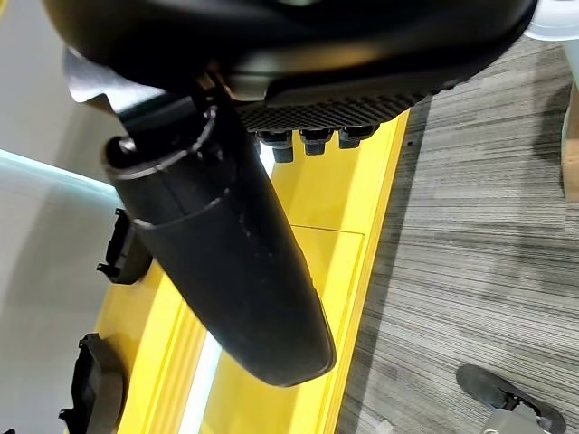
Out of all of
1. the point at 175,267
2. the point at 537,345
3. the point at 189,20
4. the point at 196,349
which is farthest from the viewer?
the point at 537,345

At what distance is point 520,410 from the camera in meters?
0.513

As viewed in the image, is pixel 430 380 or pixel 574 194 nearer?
pixel 574 194

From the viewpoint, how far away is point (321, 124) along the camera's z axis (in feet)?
0.228

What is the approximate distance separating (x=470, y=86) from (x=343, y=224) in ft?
1.850

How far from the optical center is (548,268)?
0.543m

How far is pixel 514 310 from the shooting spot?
0.565 metres

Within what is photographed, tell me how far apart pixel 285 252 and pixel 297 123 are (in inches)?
1.29

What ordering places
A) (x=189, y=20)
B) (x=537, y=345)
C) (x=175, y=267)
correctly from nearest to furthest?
(x=189, y=20) → (x=175, y=267) → (x=537, y=345)

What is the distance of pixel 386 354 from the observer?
722mm

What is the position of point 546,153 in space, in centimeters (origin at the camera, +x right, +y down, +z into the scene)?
(56.6, -15.5, 59.4)

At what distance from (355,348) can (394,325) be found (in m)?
0.138

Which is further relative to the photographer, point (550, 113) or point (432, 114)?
point (432, 114)

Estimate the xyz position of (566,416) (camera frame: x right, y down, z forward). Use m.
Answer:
(0.492, 0.340, 0.462)

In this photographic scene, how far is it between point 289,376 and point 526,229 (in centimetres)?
72.0

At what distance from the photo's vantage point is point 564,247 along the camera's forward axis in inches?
20.98

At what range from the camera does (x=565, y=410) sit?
467 millimetres

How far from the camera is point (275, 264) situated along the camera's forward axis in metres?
0.064

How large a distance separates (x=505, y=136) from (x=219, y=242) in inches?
33.11

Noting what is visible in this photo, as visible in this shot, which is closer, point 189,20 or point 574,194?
point 189,20

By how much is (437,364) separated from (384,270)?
0.848 feet

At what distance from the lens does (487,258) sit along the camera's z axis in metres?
0.623

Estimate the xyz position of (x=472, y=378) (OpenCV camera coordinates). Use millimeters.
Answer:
(391, 327, 576)
